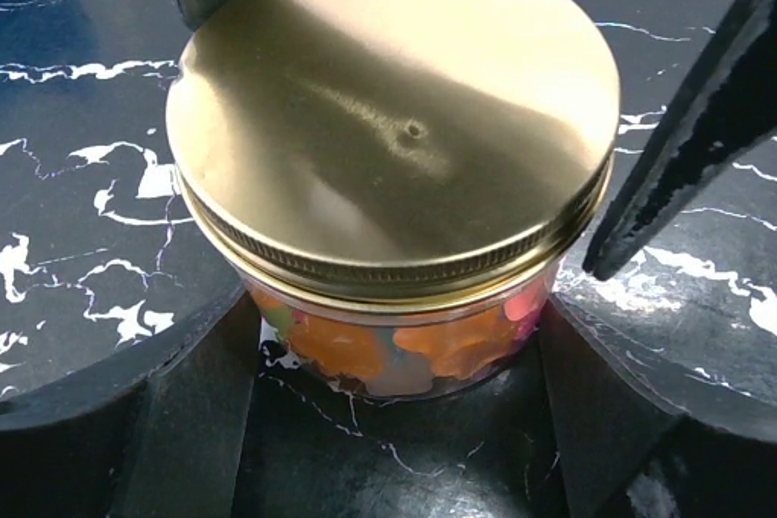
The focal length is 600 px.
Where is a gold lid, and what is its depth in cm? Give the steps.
Position in the image: (393, 114)
Edge pixels: (168, 122), (616, 122)
Span in the image = 616 − 168 = 448 px
Actual span ≈ 7.5 cm
Distance from the camera = focal length × actual span ÷ span in the image = 600 × 7.5 ÷ 448 = 10.0 cm
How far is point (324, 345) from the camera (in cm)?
11.7
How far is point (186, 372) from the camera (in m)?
0.094
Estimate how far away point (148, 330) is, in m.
0.157
